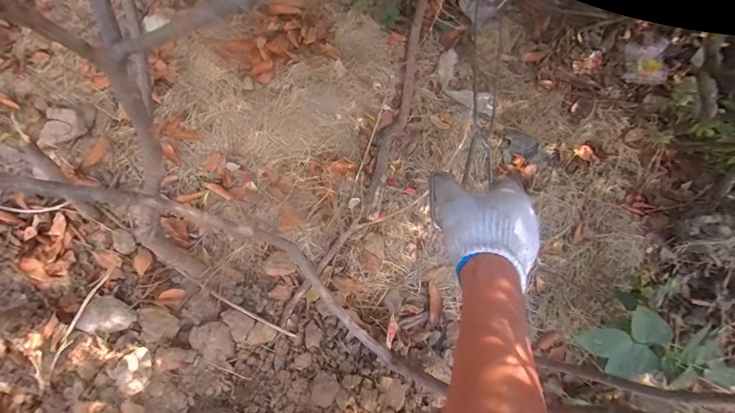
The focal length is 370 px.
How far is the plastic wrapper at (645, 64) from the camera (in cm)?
75.9
